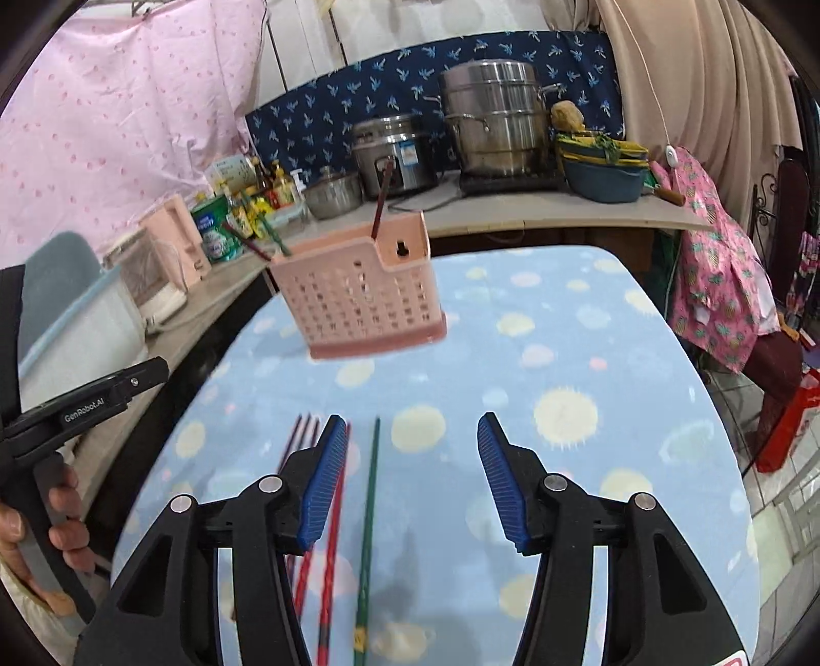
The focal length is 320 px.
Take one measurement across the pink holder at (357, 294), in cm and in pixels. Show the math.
Actual size ≈ 15.8 cm
Edge pixels: (343, 230), (373, 353)
Size in the image = sqrt((373 - 343)^2 + (353 - 230)^2) = 127 px
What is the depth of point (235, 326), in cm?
68.6
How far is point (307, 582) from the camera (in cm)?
19.2
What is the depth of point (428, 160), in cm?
84.4
